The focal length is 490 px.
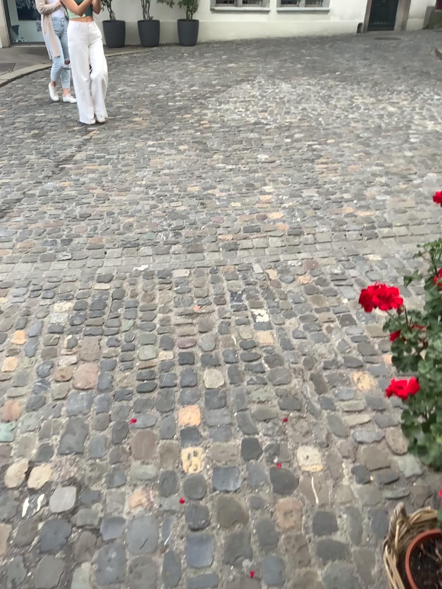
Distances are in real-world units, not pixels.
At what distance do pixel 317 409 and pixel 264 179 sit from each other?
2664 mm

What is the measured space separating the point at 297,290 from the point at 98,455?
4.72 ft

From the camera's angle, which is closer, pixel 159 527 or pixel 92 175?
pixel 159 527

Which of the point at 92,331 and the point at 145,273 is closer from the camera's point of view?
the point at 92,331

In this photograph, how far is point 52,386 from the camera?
2.13 meters

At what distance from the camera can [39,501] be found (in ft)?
5.37

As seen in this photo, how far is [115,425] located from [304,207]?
239cm

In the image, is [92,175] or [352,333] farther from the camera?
[92,175]

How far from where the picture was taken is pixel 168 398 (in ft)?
6.74

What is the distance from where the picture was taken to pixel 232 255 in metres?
3.13

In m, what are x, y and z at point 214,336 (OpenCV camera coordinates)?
(-0.03, 0.24, 2.42)

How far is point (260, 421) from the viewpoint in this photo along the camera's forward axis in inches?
76.2

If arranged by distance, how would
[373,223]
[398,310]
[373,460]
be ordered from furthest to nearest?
[373,223] > [373,460] > [398,310]

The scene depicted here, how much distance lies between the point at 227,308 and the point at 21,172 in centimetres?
295

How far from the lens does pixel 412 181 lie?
4.08 metres

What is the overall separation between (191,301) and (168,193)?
1.63m

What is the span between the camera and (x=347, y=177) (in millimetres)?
4238

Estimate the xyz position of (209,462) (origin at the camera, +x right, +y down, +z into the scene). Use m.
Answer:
(-0.04, 0.63, 1.76)

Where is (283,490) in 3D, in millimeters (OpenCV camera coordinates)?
(215, 687, 1661)

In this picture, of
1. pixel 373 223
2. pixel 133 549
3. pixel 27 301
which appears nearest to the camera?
pixel 133 549

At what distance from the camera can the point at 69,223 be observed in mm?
3609

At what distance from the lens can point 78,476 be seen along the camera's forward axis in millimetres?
1724

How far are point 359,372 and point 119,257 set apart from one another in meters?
1.70
